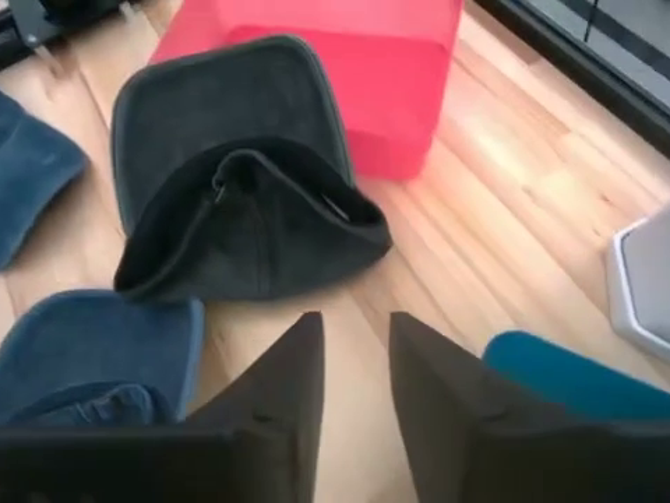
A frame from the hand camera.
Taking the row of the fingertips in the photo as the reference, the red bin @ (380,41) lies above it.
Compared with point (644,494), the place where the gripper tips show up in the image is higher.
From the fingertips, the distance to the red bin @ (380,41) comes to 42.5cm.
